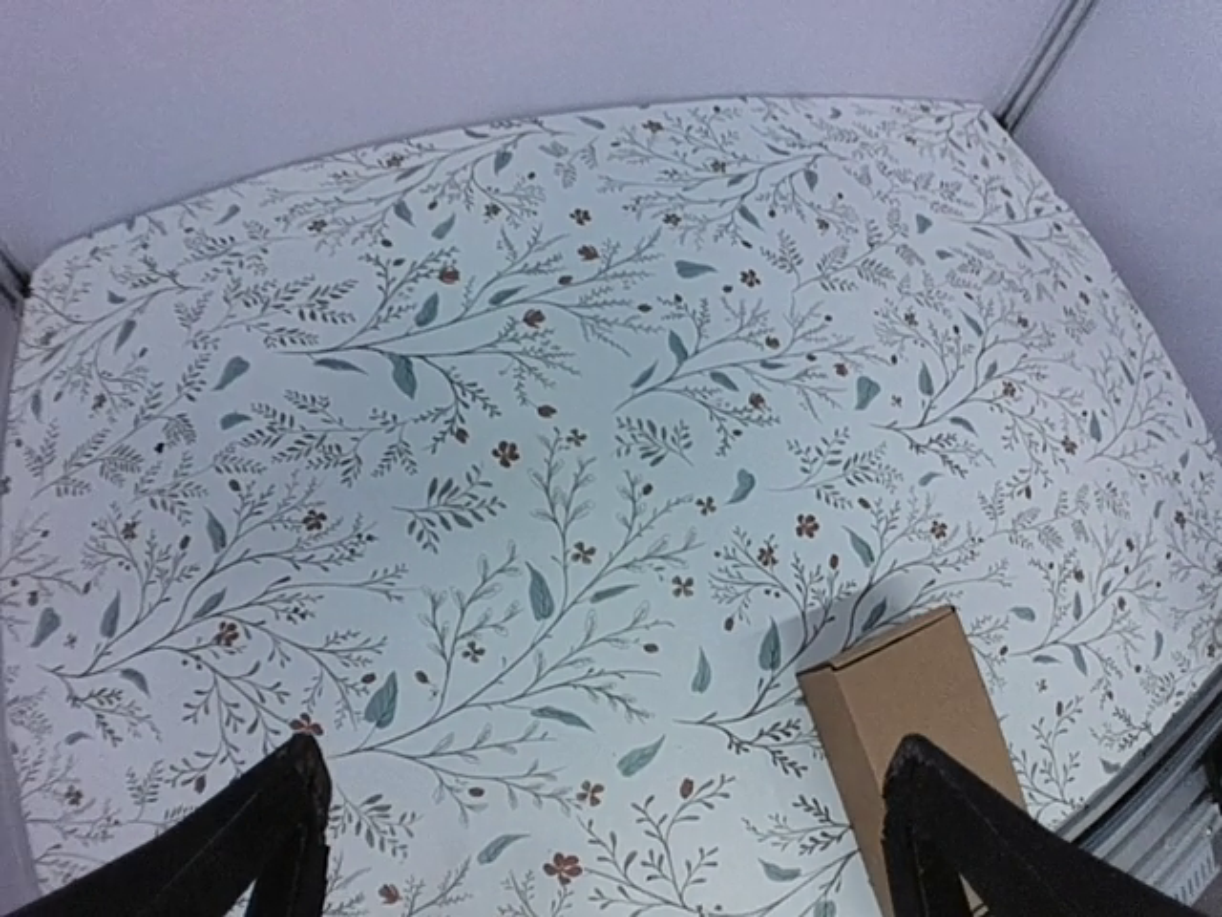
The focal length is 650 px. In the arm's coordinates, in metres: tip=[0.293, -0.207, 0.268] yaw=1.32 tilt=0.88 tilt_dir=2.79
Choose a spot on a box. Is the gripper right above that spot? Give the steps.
Box: pixel (909, 679)
Where the gripper would land: (545, 749)
Gap right in the image: about 0.196 m
Gap up in the image: about 0.030 m
Image right, in the arm's axes = (cos(yaw), sin(yaw)) = (cos(1.32), sin(1.32)) = (0.248, 0.969)
Image up, in the arm's axes = (-sin(yaw), cos(yaw)) = (-0.969, 0.248)
Move = gap right * image right + gap up * image up = 0.196 * (0.248, 0.969) + 0.030 * (-0.969, 0.248) = (0.020, 0.197) m
New position = tip + move = (0.293, -0.207) + (0.020, 0.197) = (0.313, -0.010) m
Length of the move = sqrt(0.020^2 + 0.197^2) = 0.198 m
Lined up (within 0.02 m)? 0.198 >= 0.02, so no
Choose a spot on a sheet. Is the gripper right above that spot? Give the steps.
Sheet: pixel (478, 457)
Where the gripper would land: (545, 749)
Gap right in the image: about -0.048 m
Gap up in the image: about 0.175 m
Image right, in the arm's axes = (cos(yaw), sin(yaw)) = (cos(1.32), sin(1.32)) = (0.248, 0.969)
Image up, in the arm's axes = (-sin(yaw), cos(yaw)) = (-0.969, 0.248)
Move = gap right * image right + gap up * image up = -0.048 * (0.248, 0.969) + 0.175 * (-0.969, 0.248) = (-0.181, -0.003) m
New position = tip + move = (0.293, -0.207) + (-0.181, -0.003) = (0.112, -0.210) m
Length of the move = sqrt((-0.181)^2 + (-0.003)^2) = 0.181 m
Lined up (within 0.02 m)? 0.181 >= 0.02, so no
